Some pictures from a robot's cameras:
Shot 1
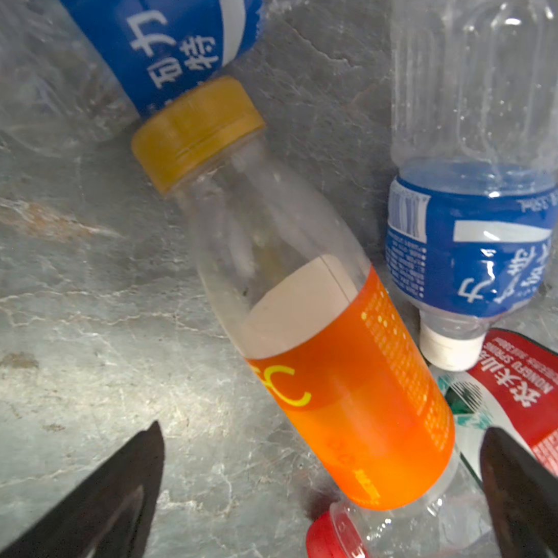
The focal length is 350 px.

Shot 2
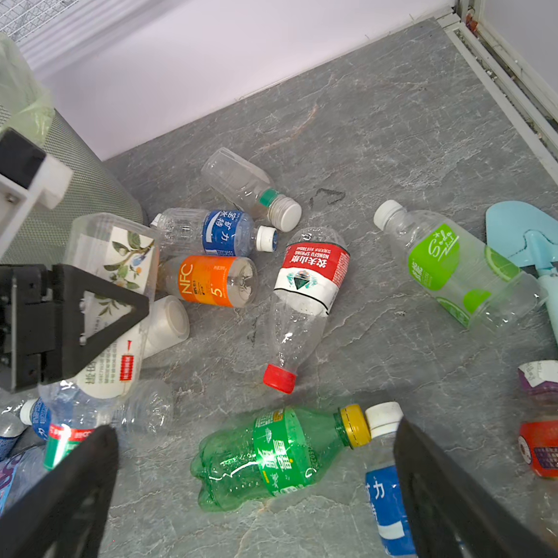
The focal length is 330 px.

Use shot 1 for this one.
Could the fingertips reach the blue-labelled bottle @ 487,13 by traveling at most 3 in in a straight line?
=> no
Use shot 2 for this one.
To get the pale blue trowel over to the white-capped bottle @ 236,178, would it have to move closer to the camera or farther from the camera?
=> farther
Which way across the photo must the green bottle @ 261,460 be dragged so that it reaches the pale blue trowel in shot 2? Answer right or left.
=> right
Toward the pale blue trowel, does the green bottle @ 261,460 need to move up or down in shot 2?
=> up
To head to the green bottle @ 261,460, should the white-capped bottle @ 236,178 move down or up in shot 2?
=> down
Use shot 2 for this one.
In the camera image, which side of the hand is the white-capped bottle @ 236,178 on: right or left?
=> left
